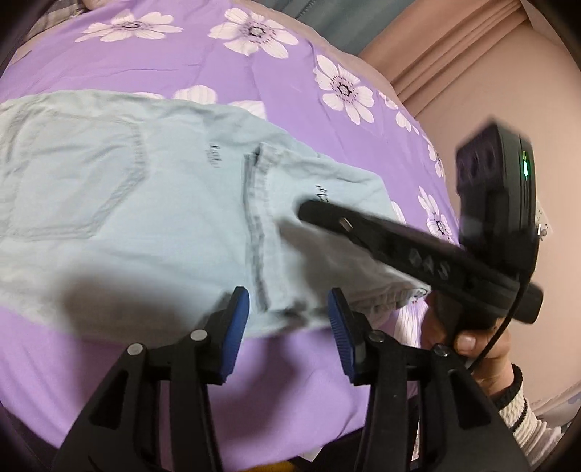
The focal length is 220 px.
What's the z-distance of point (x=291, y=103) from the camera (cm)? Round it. It's 31 cm away.
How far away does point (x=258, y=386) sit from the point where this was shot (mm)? Around 111 mm.
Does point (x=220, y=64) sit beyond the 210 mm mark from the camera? yes
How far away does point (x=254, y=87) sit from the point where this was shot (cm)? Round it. About 28 cm.
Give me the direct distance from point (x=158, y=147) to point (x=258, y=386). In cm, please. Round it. I'd say 18 cm.
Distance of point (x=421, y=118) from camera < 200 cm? yes
